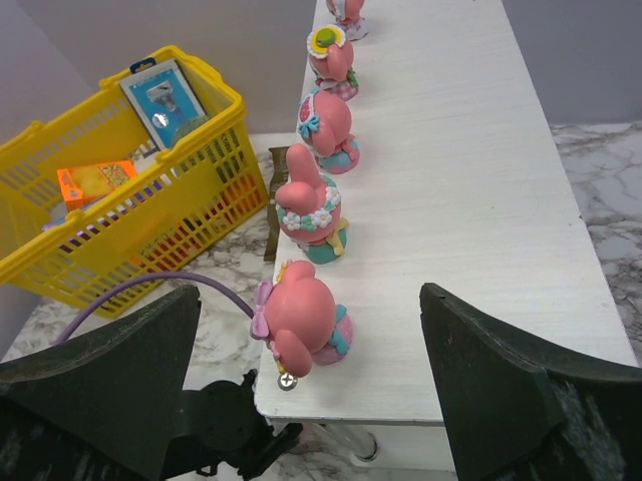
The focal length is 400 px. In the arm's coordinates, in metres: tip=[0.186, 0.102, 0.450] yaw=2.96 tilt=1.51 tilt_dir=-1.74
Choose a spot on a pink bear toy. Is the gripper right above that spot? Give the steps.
Pink bear toy: pixel (306, 330)
Going straight down, the gripper lands at: (355, 372)
Offset right in the picture ≈ -0.014 m
Offset up in the picture ≈ 0.007 m
Picture right, in the arm's axes = (cos(yaw), sin(yaw)) = (cos(2.96), sin(2.96)) = (-0.984, 0.181)
Picture up, in the arm's axes = (-sin(yaw), cos(yaw)) = (-0.181, -0.984)
Move = offset right · picture right + offset up · picture up = -0.014 · (-0.984, 0.181) + 0.007 · (-0.181, -0.984) = (0.013, -0.009) m
Goal = tip + move = (0.186, 0.102) + (0.013, -0.009) = (0.199, 0.093) m
Distance to move = √(0.013² + (-0.009)²) = 0.016 m
Lined up (within 0.02 m)? 0.016 < 0.02, so yes
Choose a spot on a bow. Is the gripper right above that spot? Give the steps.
Bow: pixel (259, 331)
Going straight down, the gripper lands at: (355, 372)
Offset right in the picture ≈ -0.037 m
Offset up in the picture ≈ 0.007 m
Picture right, in the arm's axes = (cos(yaw), sin(yaw)) = (cos(2.96), sin(2.96)) = (-0.984, 0.181)
Picture up, in the arm's axes = (-sin(yaw), cos(yaw)) = (-0.181, -0.984)
Move = offset right · picture right + offset up · picture up = -0.037 · (-0.984, 0.181) + 0.007 · (-0.181, -0.984) = (0.035, -0.014) m
Goal = tip + move = (0.186, 0.102) + (0.035, -0.014) = (0.221, 0.088) m
Distance to move = √(0.035² + (-0.014)²) = 0.038 m
Lined up (within 0.02 m)? 0.038 ≥ 0.02, so no
